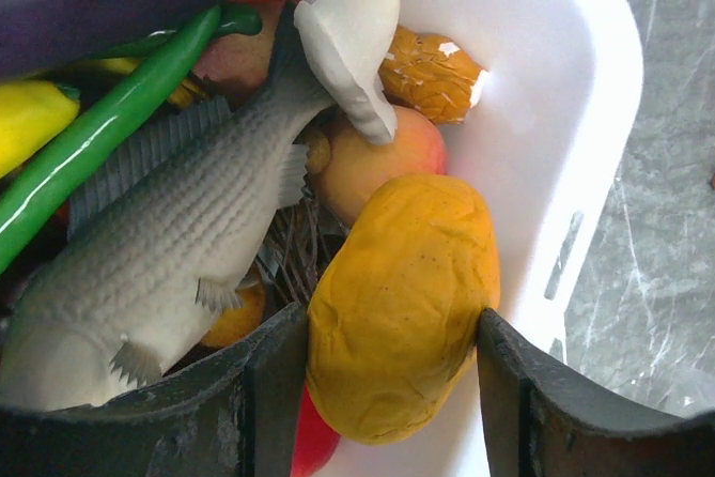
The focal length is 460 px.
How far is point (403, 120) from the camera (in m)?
0.233
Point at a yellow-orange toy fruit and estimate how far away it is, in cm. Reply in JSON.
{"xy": [409, 282], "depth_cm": 13.1}
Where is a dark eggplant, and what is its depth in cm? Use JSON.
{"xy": [26, 36], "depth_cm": 12.9}
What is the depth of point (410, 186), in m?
0.144
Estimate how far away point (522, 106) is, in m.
0.213
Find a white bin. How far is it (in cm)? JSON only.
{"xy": [539, 141], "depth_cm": 19.6}
